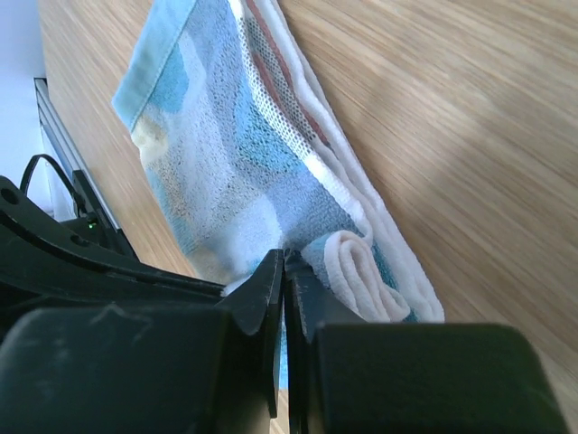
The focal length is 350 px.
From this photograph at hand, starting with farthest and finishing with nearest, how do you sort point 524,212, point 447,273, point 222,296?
point 222,296 > point 447,273 > point 524,212

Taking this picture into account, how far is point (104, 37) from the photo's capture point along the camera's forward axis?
29.0cm

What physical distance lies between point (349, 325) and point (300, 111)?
10.6cm

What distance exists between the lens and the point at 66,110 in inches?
17.62

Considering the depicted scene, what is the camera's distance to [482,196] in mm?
99

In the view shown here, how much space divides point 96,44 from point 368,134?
0.981 feet

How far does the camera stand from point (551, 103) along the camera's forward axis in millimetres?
83

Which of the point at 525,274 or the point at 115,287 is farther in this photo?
the point at 115,287

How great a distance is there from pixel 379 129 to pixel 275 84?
43mm

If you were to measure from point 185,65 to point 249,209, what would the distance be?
7.9 centimetres

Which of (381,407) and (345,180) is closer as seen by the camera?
(381,407)

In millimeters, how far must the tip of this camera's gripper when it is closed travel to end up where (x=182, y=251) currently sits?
80

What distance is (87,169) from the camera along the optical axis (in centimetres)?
43.5

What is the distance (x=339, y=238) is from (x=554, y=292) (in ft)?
0.195

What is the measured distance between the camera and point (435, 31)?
0.098 m

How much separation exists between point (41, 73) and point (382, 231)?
2.093ft

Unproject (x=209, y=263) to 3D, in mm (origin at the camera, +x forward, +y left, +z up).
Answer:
(192, 44, -25)

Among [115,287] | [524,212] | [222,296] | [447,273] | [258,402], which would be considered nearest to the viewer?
[258,402]

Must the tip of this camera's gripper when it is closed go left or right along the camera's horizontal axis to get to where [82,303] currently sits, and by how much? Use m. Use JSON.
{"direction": "left", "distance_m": 0.077}

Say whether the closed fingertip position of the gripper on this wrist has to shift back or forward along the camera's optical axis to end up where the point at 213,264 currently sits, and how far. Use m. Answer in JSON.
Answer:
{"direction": "forward", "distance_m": 0.041}

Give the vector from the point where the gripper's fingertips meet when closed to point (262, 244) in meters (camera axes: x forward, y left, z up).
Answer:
(0.009, 0.010, 0.006)

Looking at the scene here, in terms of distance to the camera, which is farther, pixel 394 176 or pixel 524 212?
pixel 394 176

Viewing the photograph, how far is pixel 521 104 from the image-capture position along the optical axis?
0.087 m

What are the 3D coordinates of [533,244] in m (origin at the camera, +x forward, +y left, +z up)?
(0.093, -0.064, -0.007)

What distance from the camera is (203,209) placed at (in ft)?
0.598

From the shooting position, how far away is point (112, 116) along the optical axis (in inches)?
12.61

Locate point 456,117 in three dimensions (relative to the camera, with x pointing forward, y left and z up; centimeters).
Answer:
(10.0, -4.7, 2.8)
